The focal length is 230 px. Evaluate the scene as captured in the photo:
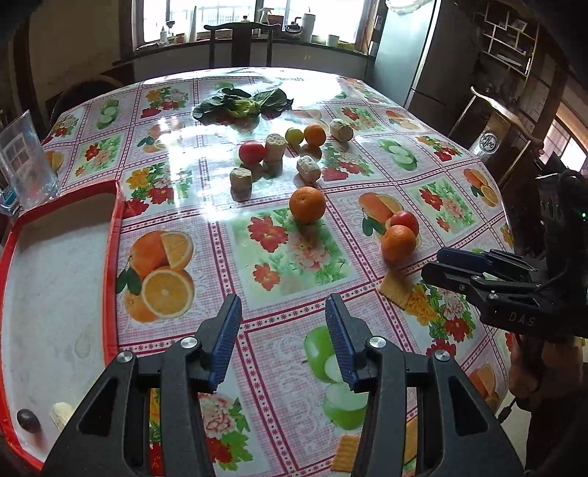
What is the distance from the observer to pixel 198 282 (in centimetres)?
17.3

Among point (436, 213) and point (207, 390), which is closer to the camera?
point (207, 390)

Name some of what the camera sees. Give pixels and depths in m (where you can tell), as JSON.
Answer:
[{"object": "small dark round fruit", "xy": [28, 420]}, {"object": "white floor", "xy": [61, 281]}, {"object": "small yellow-green fruit", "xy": [294, 136], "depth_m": 0.300}, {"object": "pale peeled banana chunk", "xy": [61, 414]}, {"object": "red tomato", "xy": [404, 221], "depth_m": 0.208}, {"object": "single orange", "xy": [307, 204], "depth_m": 0.205}]

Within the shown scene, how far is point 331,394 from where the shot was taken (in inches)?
5.23

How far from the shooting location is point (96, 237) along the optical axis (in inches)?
7.06

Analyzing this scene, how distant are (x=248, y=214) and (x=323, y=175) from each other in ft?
0.38

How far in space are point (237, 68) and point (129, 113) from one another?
27.7 centimetres

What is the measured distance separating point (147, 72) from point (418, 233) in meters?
1.70

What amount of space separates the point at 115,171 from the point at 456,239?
483 mm

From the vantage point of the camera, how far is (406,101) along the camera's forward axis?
3.667 ft

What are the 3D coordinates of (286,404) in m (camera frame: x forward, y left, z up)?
(0.126, -0.003, -0.113)

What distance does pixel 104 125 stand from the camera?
28.7 cm

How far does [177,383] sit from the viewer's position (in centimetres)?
5.5

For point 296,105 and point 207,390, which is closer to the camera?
point 207,390

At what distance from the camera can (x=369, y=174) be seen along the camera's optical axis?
295 mm

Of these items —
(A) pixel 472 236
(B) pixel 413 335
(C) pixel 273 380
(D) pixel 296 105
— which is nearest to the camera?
(C) pixel 273 380

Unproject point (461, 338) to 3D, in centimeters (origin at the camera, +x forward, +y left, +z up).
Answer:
(16.1, -18.2, -10.0)

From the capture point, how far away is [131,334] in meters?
0.14
